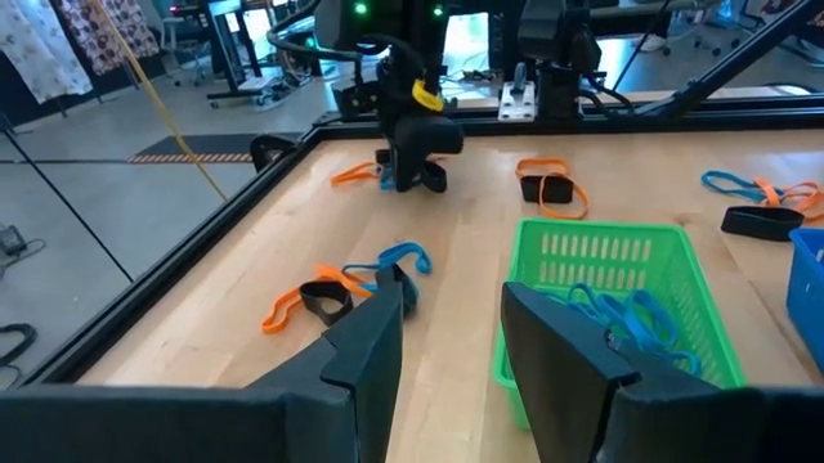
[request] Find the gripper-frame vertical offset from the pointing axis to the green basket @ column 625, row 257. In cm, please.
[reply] 6.4 centimeters down
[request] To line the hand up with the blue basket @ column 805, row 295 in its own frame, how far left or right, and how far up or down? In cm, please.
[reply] 23.3 centimeters right; 6.8 centimeters down
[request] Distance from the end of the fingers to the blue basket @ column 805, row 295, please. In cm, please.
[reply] 27.7 centimeters
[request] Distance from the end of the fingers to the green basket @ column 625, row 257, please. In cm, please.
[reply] 24.3 centimeters
